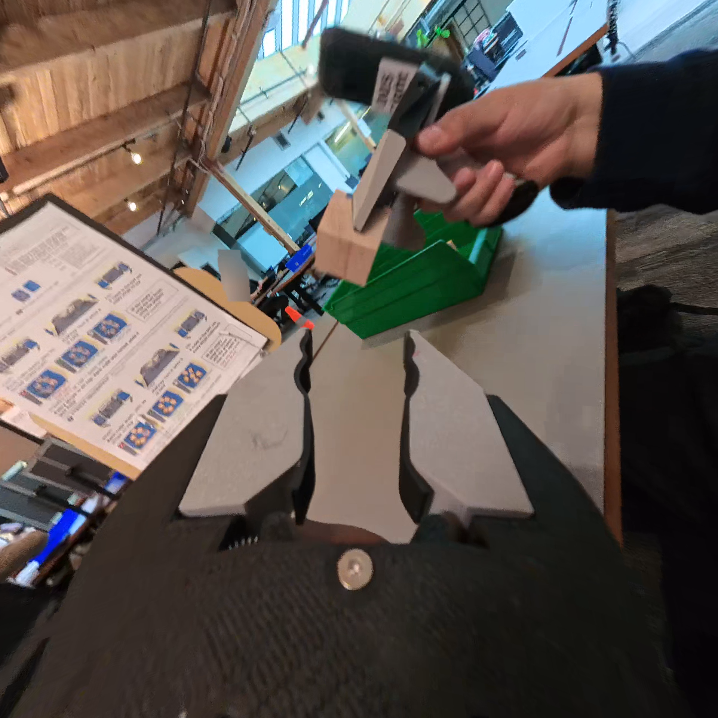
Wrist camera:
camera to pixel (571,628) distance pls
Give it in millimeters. roughly 44 millimeters
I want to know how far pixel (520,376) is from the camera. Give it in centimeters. roughly 28.2 centimeters
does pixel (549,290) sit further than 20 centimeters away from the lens yes
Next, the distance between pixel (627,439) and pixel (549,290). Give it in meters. roughly 0.191 meters
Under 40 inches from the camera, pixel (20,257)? yes
